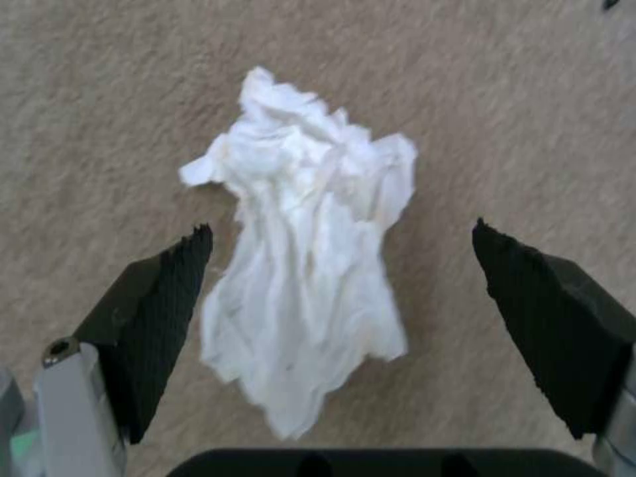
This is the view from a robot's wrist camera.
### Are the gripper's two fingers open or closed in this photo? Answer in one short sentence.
The gripper's two fingers are open.

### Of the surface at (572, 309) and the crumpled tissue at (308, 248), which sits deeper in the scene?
The crumpled tissue at (308, 248).

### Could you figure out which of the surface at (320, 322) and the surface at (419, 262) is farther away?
The surface at (419, 262).

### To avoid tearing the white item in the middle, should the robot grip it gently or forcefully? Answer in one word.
Gently

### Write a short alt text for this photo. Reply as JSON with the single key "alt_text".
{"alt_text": "A crumpled white tissue lies on a beige carpet between two black gripper fingers."}

